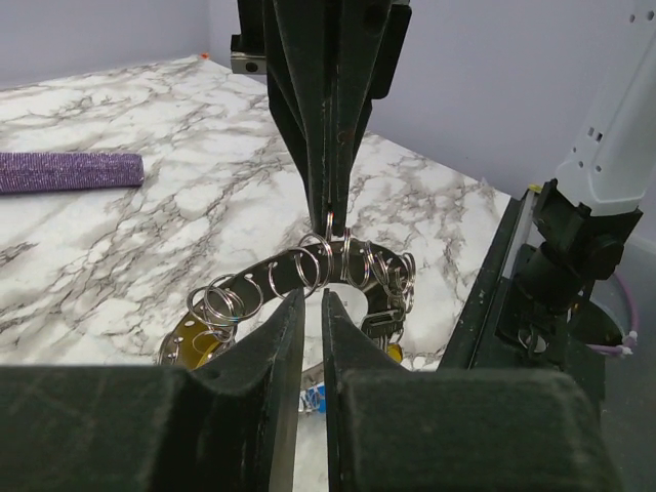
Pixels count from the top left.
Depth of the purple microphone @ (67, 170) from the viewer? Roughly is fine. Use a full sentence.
The purple microphone @ (67, 170) has a depth from the camera of 42 centimeters.
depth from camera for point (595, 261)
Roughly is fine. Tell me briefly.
The photo places point (595, 261) at a depth of 39 centimeters.
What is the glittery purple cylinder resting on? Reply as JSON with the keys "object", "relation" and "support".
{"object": "glittery purple cylinder", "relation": "on", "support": "table"}
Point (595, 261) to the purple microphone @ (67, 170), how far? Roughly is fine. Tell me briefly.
Point (595, 261) and the purple microphone @ (67, 170) are 55 centimeters apart.
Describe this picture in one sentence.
Black gripper fingers reach toward a curved metal piece hung with thin wire rings, with a table, a glittery purple cylinder and part of a white robot arm also in view.
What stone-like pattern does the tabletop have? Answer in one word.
Marble
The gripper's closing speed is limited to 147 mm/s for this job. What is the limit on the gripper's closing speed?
147 mm/s
